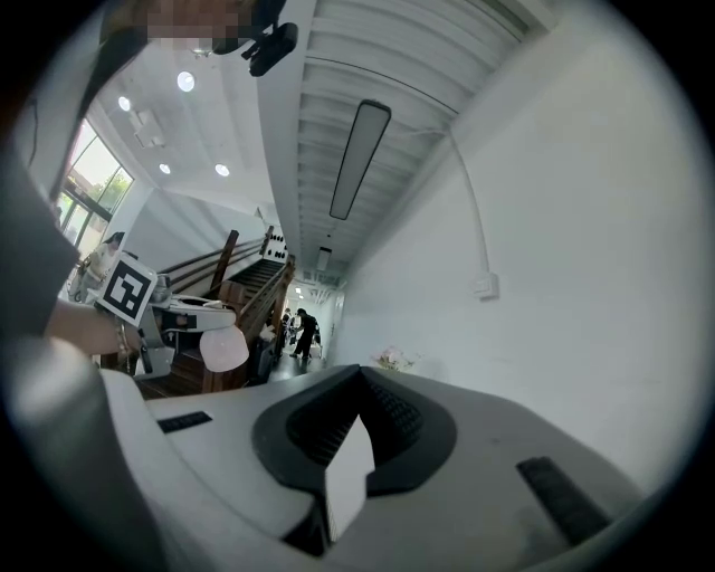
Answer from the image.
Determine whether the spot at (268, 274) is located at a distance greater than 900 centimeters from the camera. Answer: No.
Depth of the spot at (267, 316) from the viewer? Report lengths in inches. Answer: It's about 111.4 inches away.
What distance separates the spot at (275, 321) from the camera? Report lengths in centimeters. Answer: 302.3 centimeters.
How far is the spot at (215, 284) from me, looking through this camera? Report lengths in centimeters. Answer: 287.3 centimeters or so.
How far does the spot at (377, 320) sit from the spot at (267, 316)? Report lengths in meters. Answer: Just about 2.189 meters.
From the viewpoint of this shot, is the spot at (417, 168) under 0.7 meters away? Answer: No.
